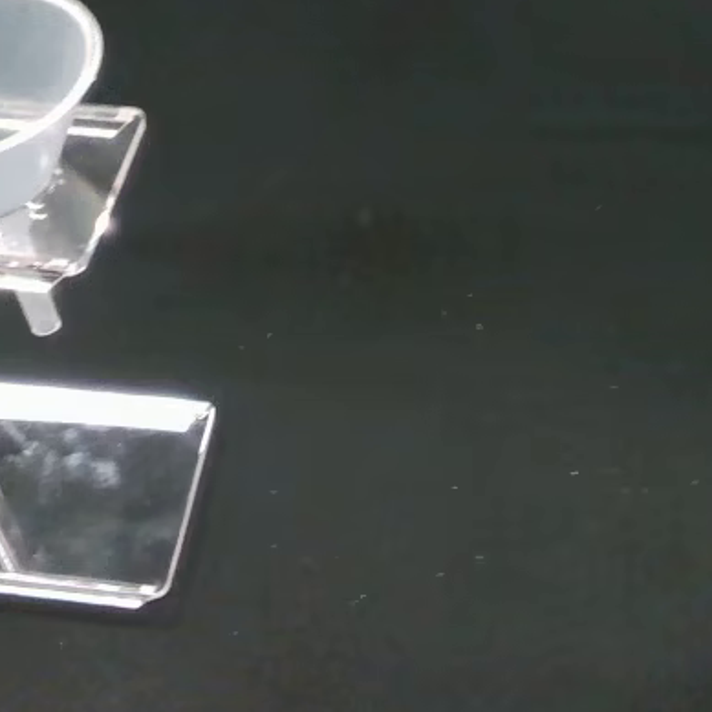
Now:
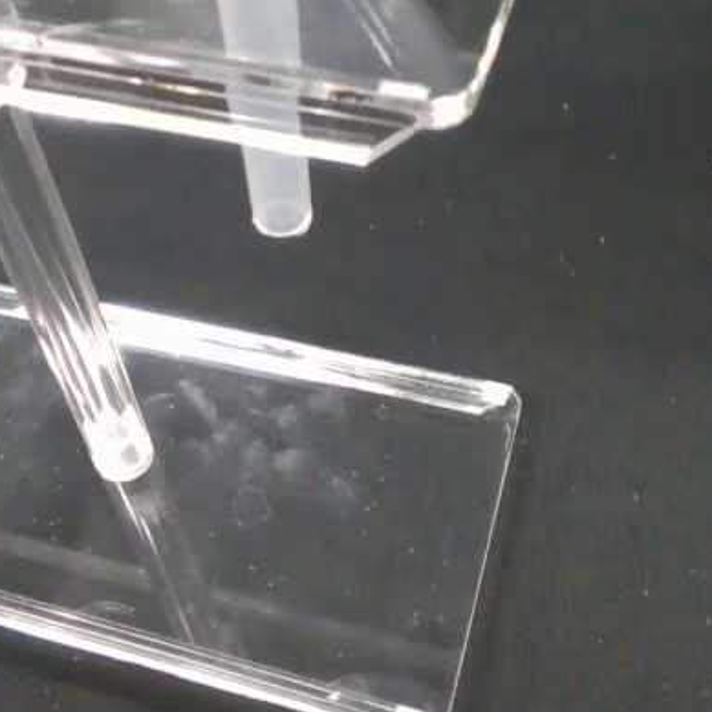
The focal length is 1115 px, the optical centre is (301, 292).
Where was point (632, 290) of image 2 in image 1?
[284, 334]
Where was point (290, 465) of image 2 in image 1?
[73, 463]
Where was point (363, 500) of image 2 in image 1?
[118, 477]
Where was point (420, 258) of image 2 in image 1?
[155, 328]
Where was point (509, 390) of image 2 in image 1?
[208, 404]
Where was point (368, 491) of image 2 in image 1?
[122, 472]
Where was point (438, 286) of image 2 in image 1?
[166, 344]
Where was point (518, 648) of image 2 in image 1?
[210, 547]
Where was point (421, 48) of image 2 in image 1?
[62, 242]
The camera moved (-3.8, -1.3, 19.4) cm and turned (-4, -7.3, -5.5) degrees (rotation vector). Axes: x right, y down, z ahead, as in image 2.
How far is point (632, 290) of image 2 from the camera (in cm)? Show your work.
Match in image 1: (284, 334)
Lens distortion: small
With the camera's turn undone = (284, 334) rotated by (4, 7.3, 5.5) degrees = (426, 261)
Shift in x = 426 - 632 = -206 px
Pixels from centre = 426 - 301 = 125 px
Depth = (focal length * move right - pixels from centre * move ahead) / shift = (1115 * (-3.8) - 125 * 19.4) / (-206) = (-4237 - 2425) / (-206) = -6662 / (-206) = 32.3 cm
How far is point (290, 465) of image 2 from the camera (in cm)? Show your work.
Match in image 1: (73, 463)
Lens distortion: small
With the camera's turn undone = (73, 463) rotated by (4, 7.3, 5.5) degrees = (208, 366)
Shift in y = 366 - 465 = -99 px
Pixels from centre = 366 - 292 = 74 px
Depth = (focal length * move down - pixels from centre * move ahead) / shift = (1115 * (-1.3) - 74 * 19.4) / (-99) = (-1449.5 - 1435.6) / (-99) = -2885.1 / (-99) = 29.1 cm
